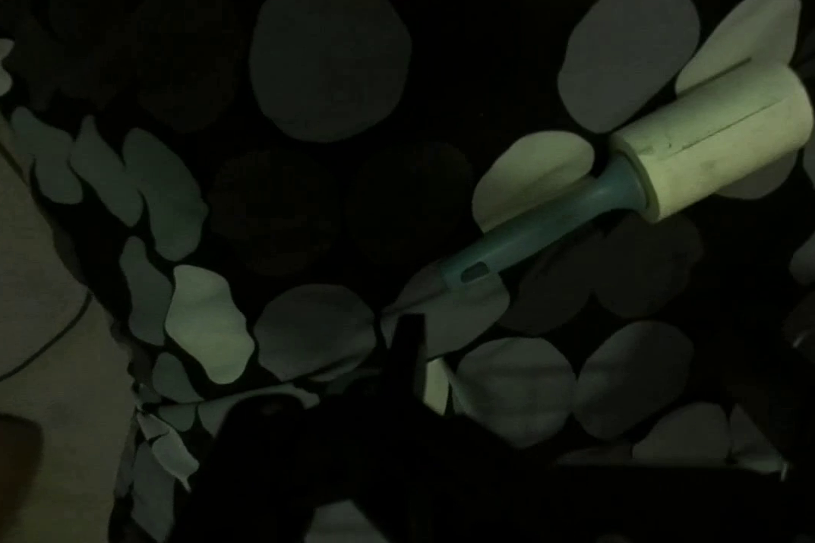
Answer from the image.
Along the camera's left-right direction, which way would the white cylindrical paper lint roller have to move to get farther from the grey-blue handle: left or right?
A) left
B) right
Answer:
B
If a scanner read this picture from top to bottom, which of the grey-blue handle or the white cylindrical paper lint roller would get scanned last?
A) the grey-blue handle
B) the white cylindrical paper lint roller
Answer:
A
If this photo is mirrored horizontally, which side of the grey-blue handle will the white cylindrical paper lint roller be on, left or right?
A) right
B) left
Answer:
B
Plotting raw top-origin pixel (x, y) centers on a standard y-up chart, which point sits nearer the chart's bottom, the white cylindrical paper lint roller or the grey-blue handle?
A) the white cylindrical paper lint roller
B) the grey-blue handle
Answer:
A
